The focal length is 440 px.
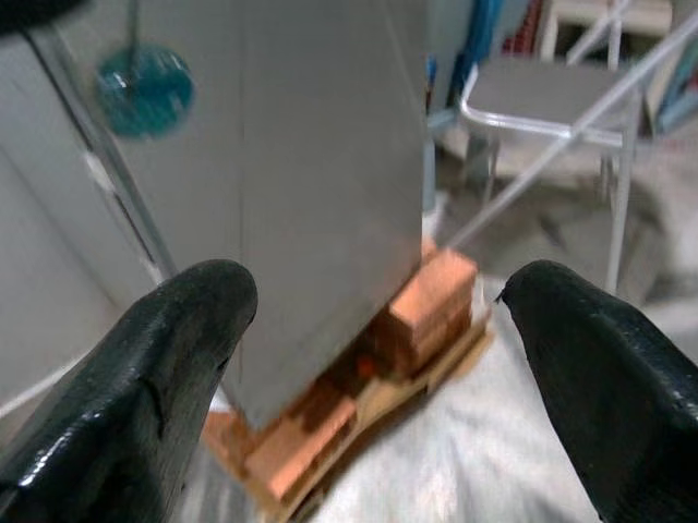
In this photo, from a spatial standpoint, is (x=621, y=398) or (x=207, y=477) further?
(x=207, y=477)

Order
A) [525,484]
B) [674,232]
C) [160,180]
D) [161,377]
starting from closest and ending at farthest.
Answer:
[161,377] < [160,180] < [525,484] < [674,232]

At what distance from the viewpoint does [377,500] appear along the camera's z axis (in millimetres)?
753

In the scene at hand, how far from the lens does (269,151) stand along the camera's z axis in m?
0.446

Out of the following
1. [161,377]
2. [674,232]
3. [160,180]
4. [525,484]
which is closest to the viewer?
[161,377]

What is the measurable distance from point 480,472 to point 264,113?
696 mm

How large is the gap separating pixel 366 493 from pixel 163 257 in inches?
22.78

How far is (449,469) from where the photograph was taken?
0.779 metres

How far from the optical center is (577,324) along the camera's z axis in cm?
7.5

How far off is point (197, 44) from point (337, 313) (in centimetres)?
44.0

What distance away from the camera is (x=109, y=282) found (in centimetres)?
83.8

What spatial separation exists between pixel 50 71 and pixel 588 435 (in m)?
0.363

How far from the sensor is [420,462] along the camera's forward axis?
2.591 feet

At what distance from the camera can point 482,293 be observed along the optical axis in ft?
3.415

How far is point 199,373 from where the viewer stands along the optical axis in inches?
2.99

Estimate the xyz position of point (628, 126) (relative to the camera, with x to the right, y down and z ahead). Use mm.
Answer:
(495, -229, 783)

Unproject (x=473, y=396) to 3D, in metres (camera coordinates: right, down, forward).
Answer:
(0.243, 0.276, 0.866)

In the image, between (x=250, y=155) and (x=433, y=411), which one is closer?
(x=250, y=155)

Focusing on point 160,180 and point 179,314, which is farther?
point 160,180

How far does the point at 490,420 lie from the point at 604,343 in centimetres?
84.8

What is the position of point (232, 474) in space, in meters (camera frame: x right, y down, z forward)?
(-0.204, 0.381, 0.765)

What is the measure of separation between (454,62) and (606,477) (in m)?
1.092

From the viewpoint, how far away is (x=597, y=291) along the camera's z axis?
7.9 centimetres
